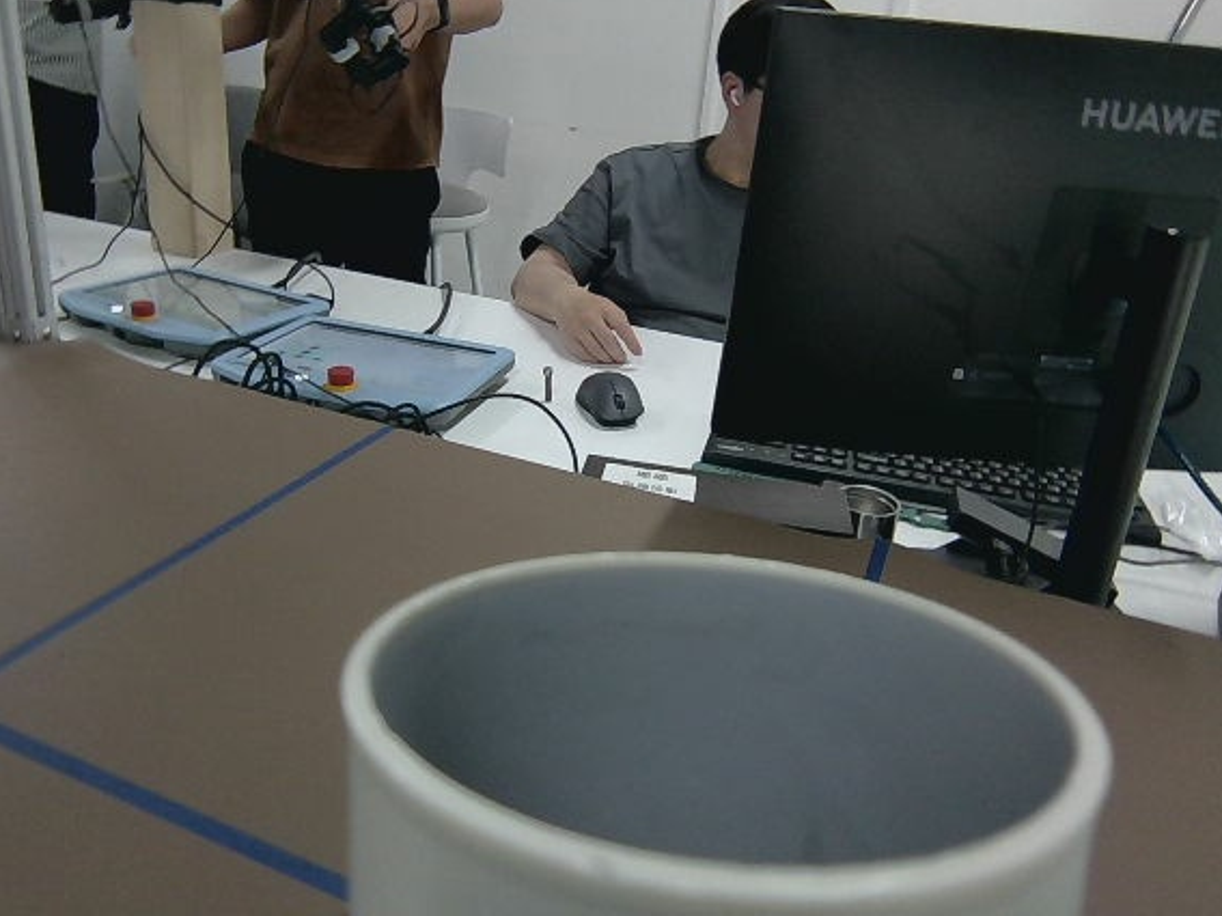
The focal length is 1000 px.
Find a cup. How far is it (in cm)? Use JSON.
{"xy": [621, 733], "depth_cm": 15.2}
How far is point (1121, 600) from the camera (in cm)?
85.6
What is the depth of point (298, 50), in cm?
190.7
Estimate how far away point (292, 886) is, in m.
0.402
